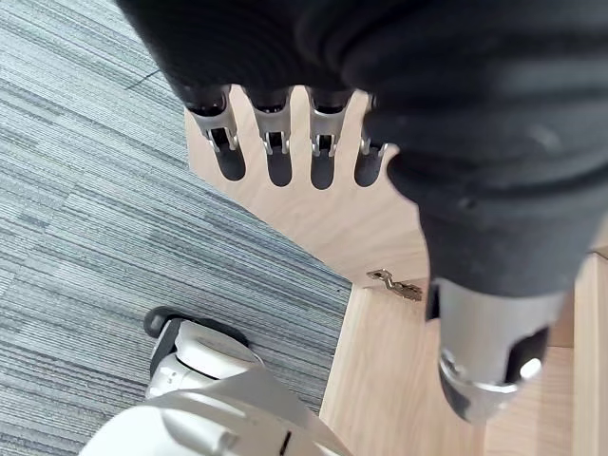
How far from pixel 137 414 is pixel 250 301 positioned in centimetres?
45.0

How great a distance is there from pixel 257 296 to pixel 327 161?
0.497m

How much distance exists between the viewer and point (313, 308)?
65.3cm

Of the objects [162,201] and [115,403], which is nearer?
[115,403]

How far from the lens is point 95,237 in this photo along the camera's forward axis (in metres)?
0.540

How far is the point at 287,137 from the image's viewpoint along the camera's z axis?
174 mm

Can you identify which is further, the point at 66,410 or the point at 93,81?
the point at 93,81

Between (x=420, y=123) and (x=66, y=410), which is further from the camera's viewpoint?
(x=66, y=410)

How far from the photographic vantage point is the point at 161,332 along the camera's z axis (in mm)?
534

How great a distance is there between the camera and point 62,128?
566 millimetres

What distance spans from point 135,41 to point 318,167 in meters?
0.756

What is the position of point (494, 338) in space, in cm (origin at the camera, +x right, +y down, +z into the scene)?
(3.6, 2.0, 5.7)

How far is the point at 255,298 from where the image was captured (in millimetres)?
613

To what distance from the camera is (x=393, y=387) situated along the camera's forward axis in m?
0.602

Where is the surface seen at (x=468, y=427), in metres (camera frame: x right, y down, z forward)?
(0.343, 0.420, 0.634)

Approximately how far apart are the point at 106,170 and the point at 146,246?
0.567 feet

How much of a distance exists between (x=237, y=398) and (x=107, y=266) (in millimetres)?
473

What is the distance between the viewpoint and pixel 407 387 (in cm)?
61.1

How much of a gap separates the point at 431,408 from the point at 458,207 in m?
0.718

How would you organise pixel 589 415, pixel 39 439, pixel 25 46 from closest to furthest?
1. pixel 589 415
2. pixel 39 439
3. pixel 25 46

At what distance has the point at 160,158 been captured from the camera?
61.5 centimetres

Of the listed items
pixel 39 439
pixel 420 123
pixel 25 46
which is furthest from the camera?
pixel 25 46

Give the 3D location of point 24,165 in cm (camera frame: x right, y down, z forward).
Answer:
(-53.4, -13.1, 52.9)
